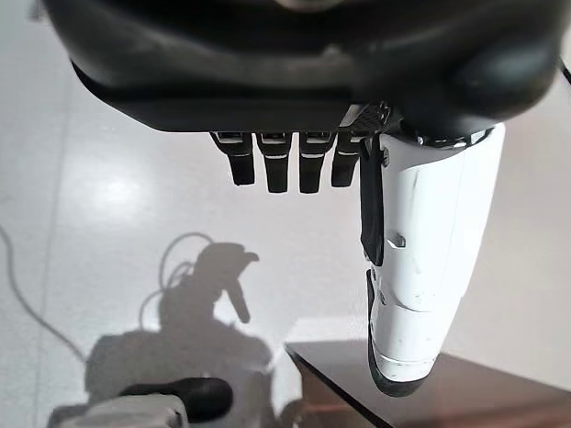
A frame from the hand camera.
<question>What's the distance from my viewpoint to the surface at [210, 241]? I need it in inches. Digits only.</question>
<answer>21.9</answer>
<question>Estimate the camera's range to the surface at [179, 174]. I need it in inches. Digits only.</question>
<answer>22.7</answer>
<question>Work out how far the surface at [241, 354] is from the camera's viewpoint. I need it in inches. Digits only.</question>
<answer>20.5</answer>
